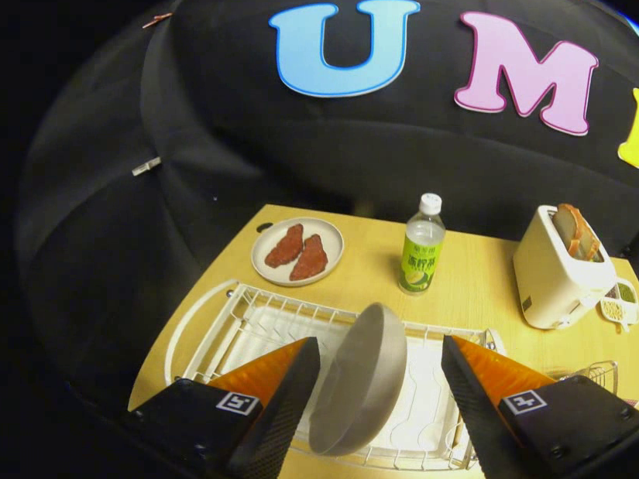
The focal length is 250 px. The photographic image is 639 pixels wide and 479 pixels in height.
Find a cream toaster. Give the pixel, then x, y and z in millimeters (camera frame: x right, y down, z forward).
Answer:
[554,282], at (332, 74, 245)

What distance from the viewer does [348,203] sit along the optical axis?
0.657 metres

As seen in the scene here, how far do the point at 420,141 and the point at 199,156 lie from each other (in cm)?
61.9

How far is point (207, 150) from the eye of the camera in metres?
0.666

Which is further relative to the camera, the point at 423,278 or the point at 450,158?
the point at 450,158

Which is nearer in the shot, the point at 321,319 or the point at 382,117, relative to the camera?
the point at 321,319

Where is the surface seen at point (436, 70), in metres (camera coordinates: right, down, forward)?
(0.197, -0.388, 0.351)

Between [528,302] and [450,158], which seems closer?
[528,302]

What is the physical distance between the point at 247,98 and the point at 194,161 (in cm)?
28.0

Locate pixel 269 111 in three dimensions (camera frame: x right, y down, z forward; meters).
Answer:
(-0.142, -0.347, 0.534)

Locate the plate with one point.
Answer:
[360, 382]

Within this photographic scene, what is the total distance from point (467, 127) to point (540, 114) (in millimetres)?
180

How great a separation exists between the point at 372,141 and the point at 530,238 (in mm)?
403

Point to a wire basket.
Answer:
(600,374)

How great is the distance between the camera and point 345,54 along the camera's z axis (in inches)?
15.19

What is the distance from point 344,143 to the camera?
540 mm

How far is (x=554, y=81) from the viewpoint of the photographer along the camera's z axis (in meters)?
0.242

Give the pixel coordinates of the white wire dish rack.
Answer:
[248, 324]

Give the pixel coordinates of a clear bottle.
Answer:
(421, 247)

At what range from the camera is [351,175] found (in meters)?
0.593

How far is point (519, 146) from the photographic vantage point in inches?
15.37

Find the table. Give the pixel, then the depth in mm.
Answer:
(480, 278), 401 mm

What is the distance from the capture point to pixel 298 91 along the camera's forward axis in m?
0.477
